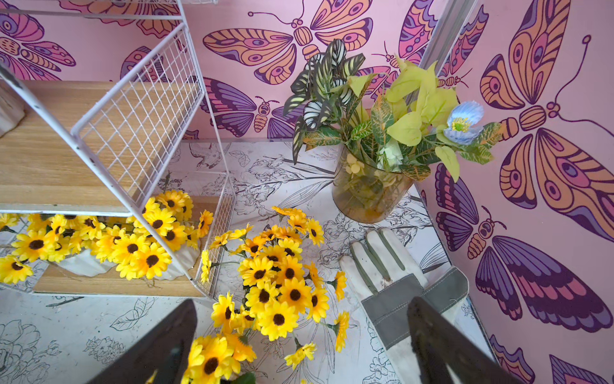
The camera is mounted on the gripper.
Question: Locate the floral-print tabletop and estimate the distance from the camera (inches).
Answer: (99, 319), 13.5 in

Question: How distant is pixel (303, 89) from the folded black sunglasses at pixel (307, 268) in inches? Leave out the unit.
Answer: Folded black sunglasses not found

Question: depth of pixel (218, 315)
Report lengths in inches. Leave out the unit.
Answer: 9.4

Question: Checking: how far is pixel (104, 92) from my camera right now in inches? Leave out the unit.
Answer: 10.6

